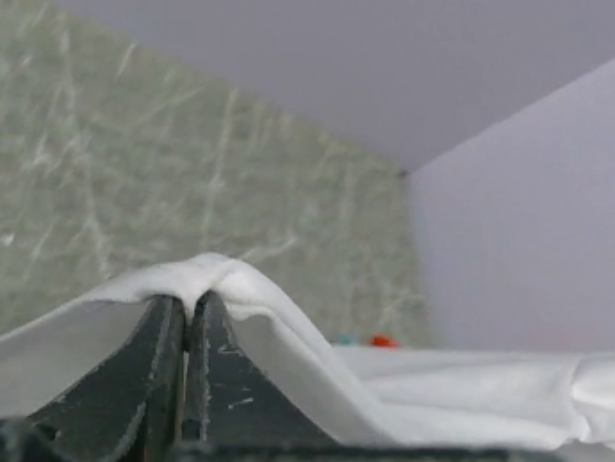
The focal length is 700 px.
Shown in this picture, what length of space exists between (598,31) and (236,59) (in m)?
0.438

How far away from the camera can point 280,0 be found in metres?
0.768

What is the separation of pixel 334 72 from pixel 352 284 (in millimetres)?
267

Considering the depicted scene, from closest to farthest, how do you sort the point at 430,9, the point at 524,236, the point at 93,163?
the point at 93,163, the point at 430,9, the point at 524,236

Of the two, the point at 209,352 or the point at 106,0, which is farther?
the point at 106,0

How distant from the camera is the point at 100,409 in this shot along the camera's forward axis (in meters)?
0.082

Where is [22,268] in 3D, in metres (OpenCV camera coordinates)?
(-0.243, 0.032, 0.570)

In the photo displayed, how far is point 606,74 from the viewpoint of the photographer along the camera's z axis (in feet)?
3.065

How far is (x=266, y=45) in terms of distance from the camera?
82.5 centimetres

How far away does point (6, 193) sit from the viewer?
0.585 meters

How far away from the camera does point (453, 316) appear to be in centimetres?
100.0

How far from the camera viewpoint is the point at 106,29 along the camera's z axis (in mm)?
756

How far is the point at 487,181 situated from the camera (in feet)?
3.347

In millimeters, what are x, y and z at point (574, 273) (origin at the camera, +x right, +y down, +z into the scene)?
(324, 52, 897)

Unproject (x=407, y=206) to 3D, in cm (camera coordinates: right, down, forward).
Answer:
(14.6, -3.8, 107.1)

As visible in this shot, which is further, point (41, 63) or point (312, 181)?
point (312, 181)

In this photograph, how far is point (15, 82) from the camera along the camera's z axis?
2.092 ft

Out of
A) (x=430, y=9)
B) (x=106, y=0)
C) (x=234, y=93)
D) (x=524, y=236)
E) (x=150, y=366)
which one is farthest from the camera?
(x=524, y=236)

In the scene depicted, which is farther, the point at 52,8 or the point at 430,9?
the point at 430,9

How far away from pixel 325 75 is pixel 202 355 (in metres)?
0.814

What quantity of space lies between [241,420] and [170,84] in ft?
2.477

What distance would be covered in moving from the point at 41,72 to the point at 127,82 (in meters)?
0.105

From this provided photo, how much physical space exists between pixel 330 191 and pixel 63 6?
16.19 inches
